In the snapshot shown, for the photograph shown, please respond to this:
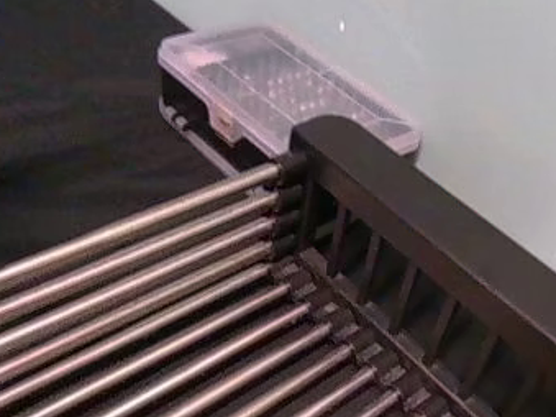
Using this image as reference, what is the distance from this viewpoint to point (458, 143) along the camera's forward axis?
37.2cm

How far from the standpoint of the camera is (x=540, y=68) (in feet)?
1.02

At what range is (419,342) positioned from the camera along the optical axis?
0.29 metres

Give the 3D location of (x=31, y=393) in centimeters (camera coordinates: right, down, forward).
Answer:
(-10.1, 7.7, 27.6)

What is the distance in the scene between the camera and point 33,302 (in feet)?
0.83

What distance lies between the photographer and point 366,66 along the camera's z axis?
16.47 inches

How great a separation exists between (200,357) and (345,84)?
8.24 inches

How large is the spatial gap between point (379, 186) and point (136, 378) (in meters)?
0.14

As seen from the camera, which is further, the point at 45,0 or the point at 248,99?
the point at 45,0

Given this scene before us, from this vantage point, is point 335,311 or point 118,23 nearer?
point 335,311

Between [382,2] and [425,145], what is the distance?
0.283ft

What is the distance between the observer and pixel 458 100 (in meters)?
0.36

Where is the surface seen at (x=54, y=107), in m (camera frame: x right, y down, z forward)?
(-0.144, -0.065, 0.460)

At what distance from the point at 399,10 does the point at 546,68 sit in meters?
0.10

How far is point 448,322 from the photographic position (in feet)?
0.87

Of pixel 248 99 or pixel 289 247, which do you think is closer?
pixel 289 247

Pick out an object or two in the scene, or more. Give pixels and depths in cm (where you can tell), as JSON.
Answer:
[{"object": "clear plastic case", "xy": [282, 82]}, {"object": "black box", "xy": [504, 327], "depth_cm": 23.4}]

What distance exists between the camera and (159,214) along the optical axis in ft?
0.88
